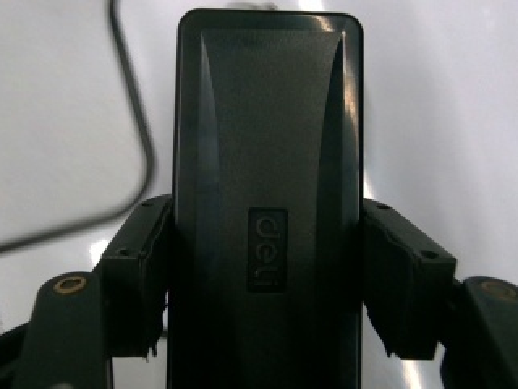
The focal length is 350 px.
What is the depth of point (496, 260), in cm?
12.0
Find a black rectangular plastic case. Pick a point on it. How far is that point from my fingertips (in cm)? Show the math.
Where the fingertips would meet: pixel (252, 214), depth ≈ 11.2 cm
Black rectangular plastic case: pixel (266, 265), depth ≈ 7.8 cm
Ahead = object depth − fingertip depth = 7.8 − 11.2 = -3.4 cm
Right of the fingertips ≈ 0.0 cm
Down from the fingertips ≈ 0.9 cm
Straight-line distance = √(ahead² + right² + down²) = √((-3.4)² + 0.0² + 0.9²) = 3.5 cm
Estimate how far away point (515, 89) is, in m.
0.12
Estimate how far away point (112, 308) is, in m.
0.06
